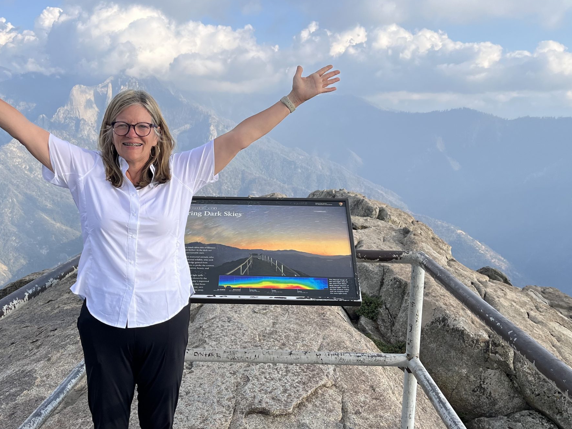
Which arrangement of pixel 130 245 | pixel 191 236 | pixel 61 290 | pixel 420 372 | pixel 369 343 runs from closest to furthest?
pixel 130 245, pixel 420 372, pixel 191 236, pixel 369 343, pixel 61 290

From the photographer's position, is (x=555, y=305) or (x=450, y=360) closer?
(x=450, y=360)

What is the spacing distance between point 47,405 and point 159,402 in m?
0.72

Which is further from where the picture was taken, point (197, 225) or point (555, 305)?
point (555, 305)

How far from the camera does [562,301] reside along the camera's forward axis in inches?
647

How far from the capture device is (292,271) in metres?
4.81

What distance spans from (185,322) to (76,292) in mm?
716

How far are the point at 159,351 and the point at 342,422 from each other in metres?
2.72

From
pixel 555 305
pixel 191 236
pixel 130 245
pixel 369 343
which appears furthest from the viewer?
pixel 555 305

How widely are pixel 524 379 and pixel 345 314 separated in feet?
9.55

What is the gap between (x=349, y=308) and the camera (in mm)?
9283

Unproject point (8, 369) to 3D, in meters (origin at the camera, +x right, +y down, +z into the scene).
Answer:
(-3.51, 1.96, 6.20)

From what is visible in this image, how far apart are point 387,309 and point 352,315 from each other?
0.65m

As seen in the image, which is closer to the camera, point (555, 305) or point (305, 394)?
point (305, 394)

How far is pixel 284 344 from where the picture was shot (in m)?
6.59

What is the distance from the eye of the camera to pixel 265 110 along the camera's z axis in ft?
11.9

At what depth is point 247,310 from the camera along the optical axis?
7.44 m

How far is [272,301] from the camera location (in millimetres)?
4619

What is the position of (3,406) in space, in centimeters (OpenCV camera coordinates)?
(-305, 207, 531)

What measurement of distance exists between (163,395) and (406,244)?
10289 mm

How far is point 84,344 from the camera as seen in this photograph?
303cm

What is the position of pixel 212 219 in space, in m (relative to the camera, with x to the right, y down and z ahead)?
(-0.78, 0.05, 5.30)

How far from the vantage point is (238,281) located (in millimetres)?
4750
